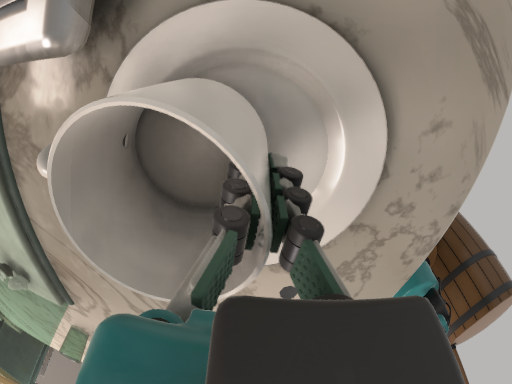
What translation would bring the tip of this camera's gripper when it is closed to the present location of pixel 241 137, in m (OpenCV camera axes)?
(-0.010, -0.011, -0.064)

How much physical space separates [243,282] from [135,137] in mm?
134

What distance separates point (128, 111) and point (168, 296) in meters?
0.113

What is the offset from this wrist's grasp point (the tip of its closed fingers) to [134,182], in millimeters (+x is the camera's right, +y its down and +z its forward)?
(-97, 2, 14)

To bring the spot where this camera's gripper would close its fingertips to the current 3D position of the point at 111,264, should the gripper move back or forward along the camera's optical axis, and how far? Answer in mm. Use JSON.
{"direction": "back", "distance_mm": 32}

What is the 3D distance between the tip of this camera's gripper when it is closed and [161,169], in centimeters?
8.4

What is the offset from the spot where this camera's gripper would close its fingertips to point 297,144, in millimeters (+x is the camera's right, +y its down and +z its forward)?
(32, -32, 51)

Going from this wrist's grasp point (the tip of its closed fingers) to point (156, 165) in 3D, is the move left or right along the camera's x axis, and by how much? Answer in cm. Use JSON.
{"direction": "left", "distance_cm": 8.3}

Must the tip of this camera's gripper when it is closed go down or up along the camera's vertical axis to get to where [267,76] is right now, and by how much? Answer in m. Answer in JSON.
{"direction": "up", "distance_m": 0.081}

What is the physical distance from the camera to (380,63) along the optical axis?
0.534ft

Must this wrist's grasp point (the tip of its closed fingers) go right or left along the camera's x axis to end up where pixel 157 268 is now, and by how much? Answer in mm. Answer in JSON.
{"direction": "left", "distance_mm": 66}

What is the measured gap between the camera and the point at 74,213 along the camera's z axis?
10.3cm

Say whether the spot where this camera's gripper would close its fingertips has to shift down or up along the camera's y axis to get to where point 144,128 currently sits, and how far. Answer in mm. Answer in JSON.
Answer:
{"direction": "up", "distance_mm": 38}

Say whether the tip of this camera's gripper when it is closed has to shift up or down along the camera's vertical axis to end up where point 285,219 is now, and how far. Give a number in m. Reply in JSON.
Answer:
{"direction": "down", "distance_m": 0.021}

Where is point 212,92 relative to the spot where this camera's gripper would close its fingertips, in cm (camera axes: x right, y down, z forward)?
(-2.5, -3.9, -4.4)

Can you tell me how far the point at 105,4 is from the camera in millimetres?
130

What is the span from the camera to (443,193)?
233mm

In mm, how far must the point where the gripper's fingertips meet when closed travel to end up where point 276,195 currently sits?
31

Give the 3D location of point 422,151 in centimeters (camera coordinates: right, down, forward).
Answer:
(17.7, -4.3, 20.5)

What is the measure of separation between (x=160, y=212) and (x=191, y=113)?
0.125 meters
